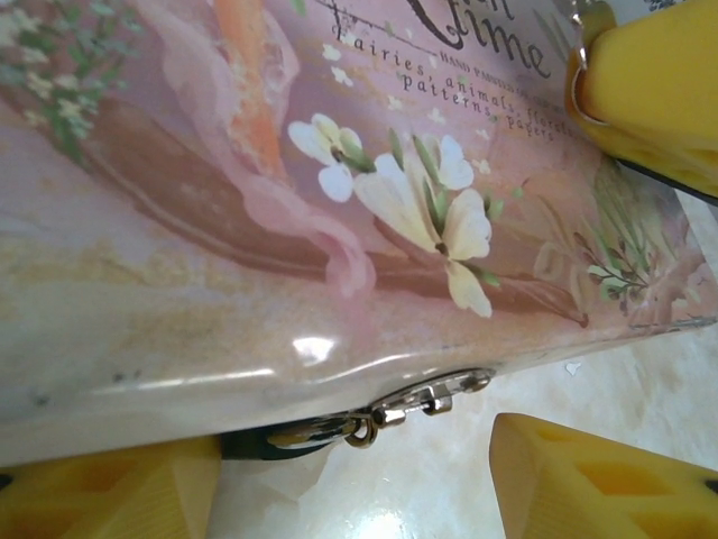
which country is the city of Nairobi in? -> Kenya
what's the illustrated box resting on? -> The box is resting on a pale, glossy, mottled surface.
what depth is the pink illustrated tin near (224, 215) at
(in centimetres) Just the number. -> 4.6
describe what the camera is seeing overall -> A wrist-camera view looks closely at a box decorated with painted flowers and drapery, sitting on a pale, shiny surface. Metal hardware hangs off its near edge. Yellow gripper parts show at the bottom corners, and another yellow piece is at the upper right.
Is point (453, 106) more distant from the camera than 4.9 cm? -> Yes.
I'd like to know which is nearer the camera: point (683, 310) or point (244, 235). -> point (244, 235)
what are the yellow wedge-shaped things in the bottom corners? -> gripper fingers
